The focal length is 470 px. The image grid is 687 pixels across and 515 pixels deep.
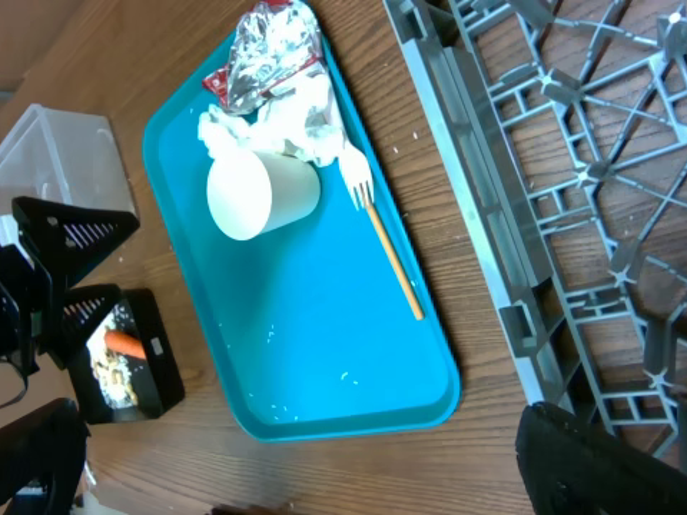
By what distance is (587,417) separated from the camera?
31.5 cm

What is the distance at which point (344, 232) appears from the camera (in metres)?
0.432

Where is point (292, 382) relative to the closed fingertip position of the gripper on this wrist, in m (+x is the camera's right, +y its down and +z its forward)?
(-0.047, 0.102, 0.408)

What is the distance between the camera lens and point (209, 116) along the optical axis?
1.553ft

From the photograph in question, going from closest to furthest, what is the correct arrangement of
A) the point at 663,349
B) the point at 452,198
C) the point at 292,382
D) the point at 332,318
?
1. the point at 663,349
2. the point at 452,198
3. the point at 332,318
4. the point at 292,382

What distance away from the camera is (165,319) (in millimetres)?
629

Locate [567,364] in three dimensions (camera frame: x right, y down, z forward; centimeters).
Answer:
(14.3, 6.9, 31.3)

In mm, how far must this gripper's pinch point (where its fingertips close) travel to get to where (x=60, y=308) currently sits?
246

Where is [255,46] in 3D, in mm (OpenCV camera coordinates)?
(-76, -182, 393)

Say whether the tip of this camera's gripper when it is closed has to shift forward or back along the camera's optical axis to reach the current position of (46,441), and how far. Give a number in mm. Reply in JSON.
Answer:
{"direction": "back", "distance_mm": 17}

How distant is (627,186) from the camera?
0.304m

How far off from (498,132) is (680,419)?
0.680 feet

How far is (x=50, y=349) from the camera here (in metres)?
0.319

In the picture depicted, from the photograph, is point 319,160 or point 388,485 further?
point 388,485

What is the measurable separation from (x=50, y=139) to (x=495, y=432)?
0.583 m

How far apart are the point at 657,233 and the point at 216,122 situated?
38.5 cm

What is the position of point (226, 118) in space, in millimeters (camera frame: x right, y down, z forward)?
(-119, -142, 464)

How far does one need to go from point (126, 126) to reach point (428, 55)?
48.1 centimetres

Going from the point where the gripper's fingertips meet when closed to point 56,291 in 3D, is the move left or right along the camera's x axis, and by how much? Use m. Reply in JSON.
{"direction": "left", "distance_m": 0.164}

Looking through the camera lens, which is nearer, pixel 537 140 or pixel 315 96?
pixel 537 140

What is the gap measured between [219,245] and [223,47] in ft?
0.697

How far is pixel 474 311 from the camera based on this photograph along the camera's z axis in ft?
1.250

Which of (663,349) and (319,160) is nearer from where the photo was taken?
(663,349)

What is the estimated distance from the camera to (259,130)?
1.442ft

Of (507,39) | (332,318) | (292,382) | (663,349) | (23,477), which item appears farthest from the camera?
(292,382)

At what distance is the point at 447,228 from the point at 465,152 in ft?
0.369

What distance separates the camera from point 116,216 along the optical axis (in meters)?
0.312
